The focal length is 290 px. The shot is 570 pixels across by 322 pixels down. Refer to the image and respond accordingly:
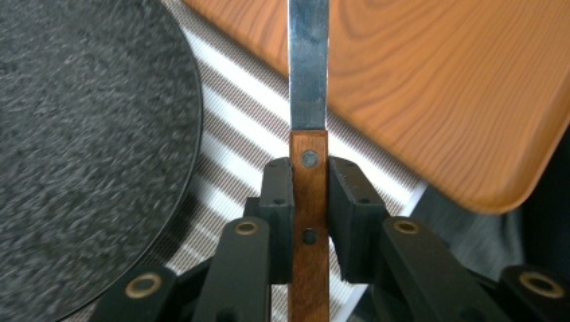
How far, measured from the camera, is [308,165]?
9.2 centimetres

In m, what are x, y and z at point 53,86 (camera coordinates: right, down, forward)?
(-0.129, -0.042, 0.161)

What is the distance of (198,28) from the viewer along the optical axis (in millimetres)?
178

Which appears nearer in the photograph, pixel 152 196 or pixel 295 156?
pixel 295 156

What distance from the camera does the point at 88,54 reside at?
0.17 meters

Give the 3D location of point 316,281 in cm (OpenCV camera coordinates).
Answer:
(1.1, 3.9, 9.4)

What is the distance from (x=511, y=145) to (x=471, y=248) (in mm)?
72

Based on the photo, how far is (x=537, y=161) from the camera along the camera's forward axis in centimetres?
17.7

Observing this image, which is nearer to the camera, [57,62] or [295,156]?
[295,156]

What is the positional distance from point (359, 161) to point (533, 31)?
158 millimetres

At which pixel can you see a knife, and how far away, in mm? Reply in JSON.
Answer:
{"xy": [308, 101], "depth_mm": 90}

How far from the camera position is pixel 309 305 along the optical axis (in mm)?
94

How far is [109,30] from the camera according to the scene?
0.17m

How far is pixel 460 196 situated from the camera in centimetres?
17.2

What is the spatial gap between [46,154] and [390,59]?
20.7cm

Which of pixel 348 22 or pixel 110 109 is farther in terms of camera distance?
pixel 348 22

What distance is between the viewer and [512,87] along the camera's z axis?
0.626ft
